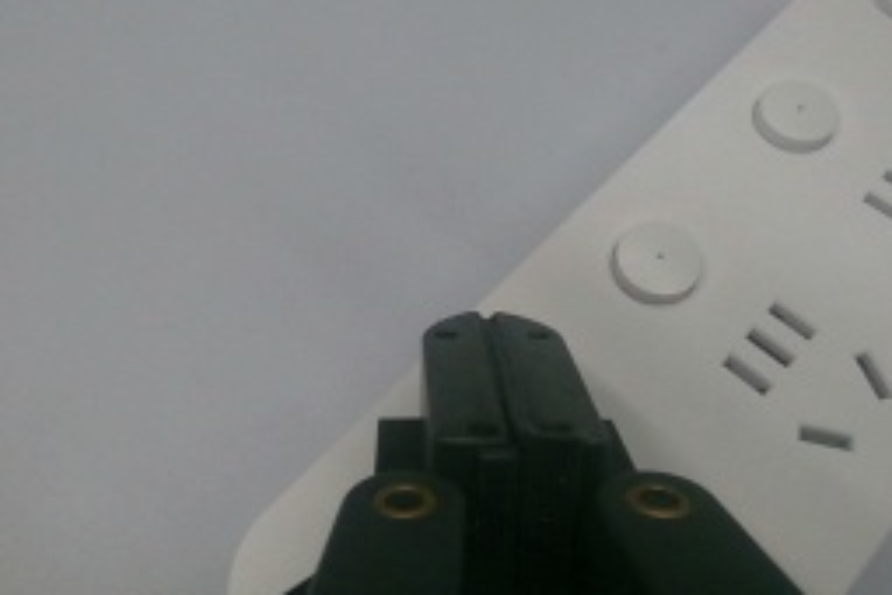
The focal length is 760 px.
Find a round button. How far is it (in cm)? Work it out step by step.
Location: (655, 253)
Endpoints: (613, 262), (701, 262)
Span in pixels = 701 - 613 = 88 px
Physical span: about 1.4 cm
Distance from the camera = focal length * physical span / span in pixels = 760 * 1.4 / 88 = 12.1 cm
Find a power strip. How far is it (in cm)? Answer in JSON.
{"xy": [795, 285], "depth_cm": 12.3}
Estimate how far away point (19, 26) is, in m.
0.196
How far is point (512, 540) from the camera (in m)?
0.074
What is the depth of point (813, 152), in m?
0.135
